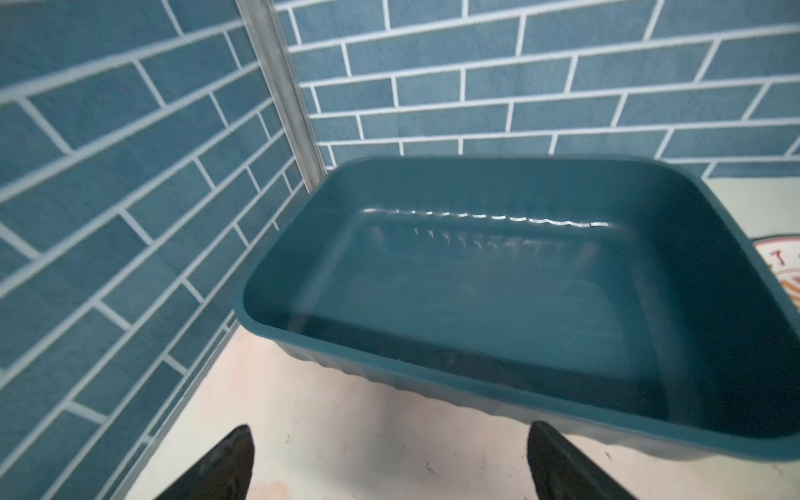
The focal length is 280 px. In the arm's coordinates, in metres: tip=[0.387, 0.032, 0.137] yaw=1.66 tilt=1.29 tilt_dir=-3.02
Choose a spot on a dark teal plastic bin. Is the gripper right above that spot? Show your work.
Dark teal plastic bin: pixel (562, 290)
Spot straight below the gripper: below the image
Offset right in the image ≈ 0.153 m
Offset up in the image ≈ 0.143 m
Image right, in the arm's axes = (cos(yaw), sin(yaw)) = (cos(1.66), sin(1.66)) = (-0.089, 0.996)
Image up, in the arm's axes = (-sin(yaw), cos(yaw)) = (-0.996, -0.089)
Move = offset right × image right + offset up × image up = 0.153 × (-0.089, 0.996) + 0.143 × (-0.996, -0.089) = (-0.156, 0.140) m
New position = tip + move = (0.387, 0.032) + (-0.156, 0.140) = (0.231, 0.172) m
Distance to move = √((-0.156)² + 0.140²) = 0.210 m
Lined up (within 0.02 m)? 0.210 ≥ 0.02, so no
